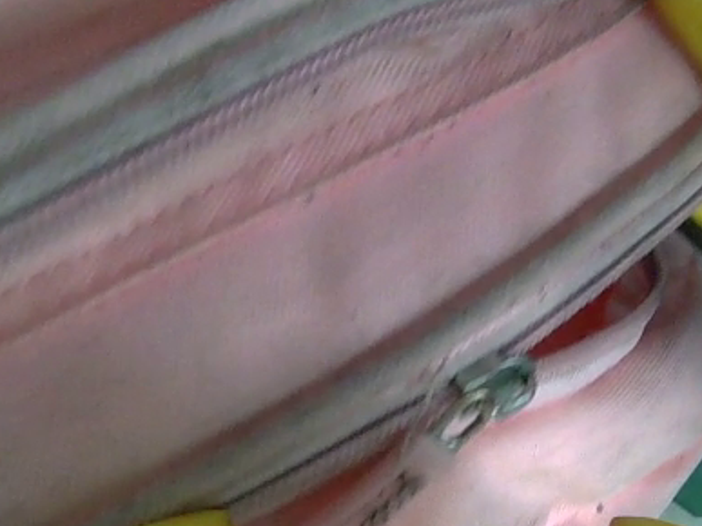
point x=55, y=175 range from camera ... 8.5 cm
distance from point x=55, y=175 to point x=182, y=253 ... 1.7 cm
Euclidean point x=458, y=86–point x=296, y=193 ... 2.7 cm
distance from point x=262, y=4 to point x=307, y=421 ... 5.3 cm
measured depth of point x=307, y=421 ... 9.5 cm
measured depth of point x=458, y=86 ... 10.0 cm
